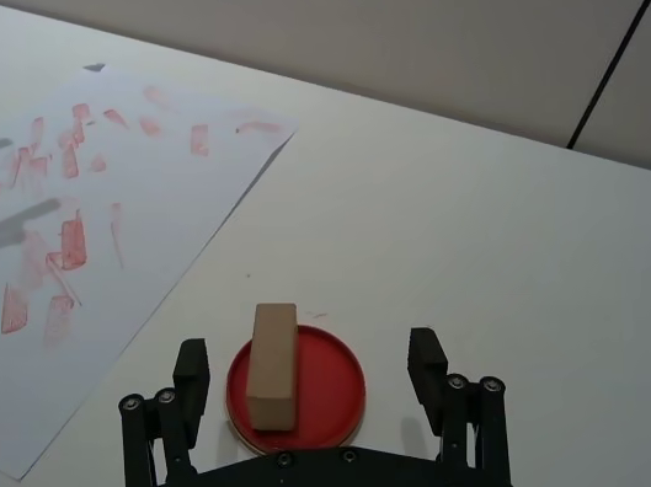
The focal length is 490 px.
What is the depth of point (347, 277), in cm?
29.7
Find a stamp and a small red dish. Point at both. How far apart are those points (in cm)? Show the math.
Stamp: pixel (273, 363), depth ≈ 21.0 cm
Small red dish: pixel (326, 380), depth ≈ 24.0 cm
Difference in the image plane ≈ 3.0 cm
Depth difference = 24.0 − 21.0 = 3.0 cm
Distance = √(difference in the image plane² + depth difference²) = √(3.0² + 3.0²) = 4.2 cm
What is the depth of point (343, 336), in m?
0.27
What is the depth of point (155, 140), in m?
0.37
